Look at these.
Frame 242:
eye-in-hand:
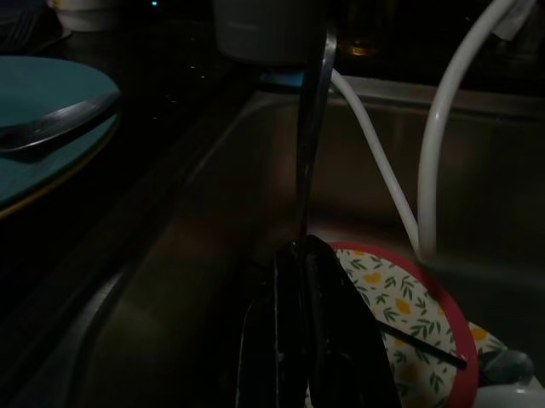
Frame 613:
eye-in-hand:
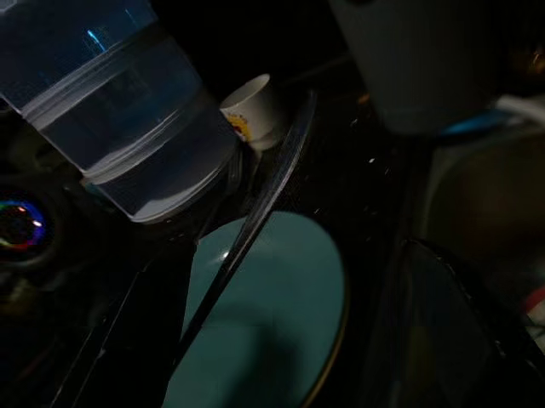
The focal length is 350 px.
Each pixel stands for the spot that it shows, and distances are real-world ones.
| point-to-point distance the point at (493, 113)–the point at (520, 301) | 0.202 meters |
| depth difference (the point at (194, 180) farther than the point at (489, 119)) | 0.183 meters |
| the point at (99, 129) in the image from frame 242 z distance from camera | 0.182 meters |
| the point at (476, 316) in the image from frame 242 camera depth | 0.347 meters |
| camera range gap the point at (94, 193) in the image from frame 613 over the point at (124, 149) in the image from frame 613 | 0.094 meters |
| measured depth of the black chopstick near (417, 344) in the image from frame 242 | 0.312 meters |
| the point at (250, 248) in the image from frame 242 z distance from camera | 0.366 meters |
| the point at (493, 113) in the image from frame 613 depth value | 0.327 meters |
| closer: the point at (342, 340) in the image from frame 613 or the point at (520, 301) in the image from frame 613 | The point at (342, 340) in the image from frame 613 |
